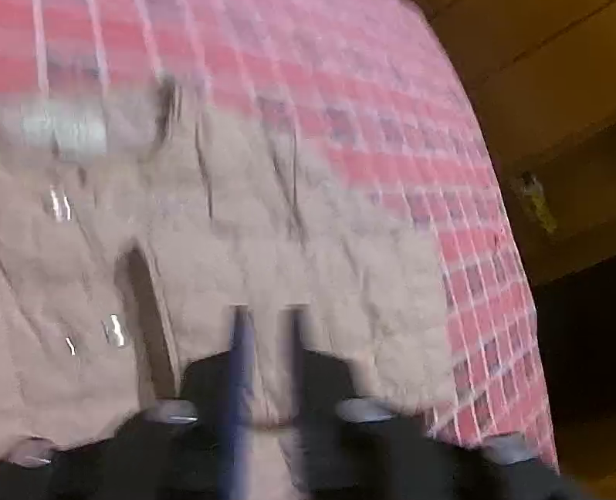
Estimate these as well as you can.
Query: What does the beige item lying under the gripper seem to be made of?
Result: It seems to be made of soft, padded fabric.
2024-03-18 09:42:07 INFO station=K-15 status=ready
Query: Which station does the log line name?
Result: The log line names station K-15.
Query: The spot at <468, 37> nearer to the lens than the neck label seen at <61, 130>? (Y/N)
Result: N.
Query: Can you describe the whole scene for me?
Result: A beige garment with shiny fasteners lies on a pink checked cloth, with the dark fingers of a gripper in front of it. To the right, past the edge of the cloth, there is a brown area with a small yellowish item and a dark patch below. The picture is rather blurry.
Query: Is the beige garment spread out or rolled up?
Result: Spread out, slightly wrinkled
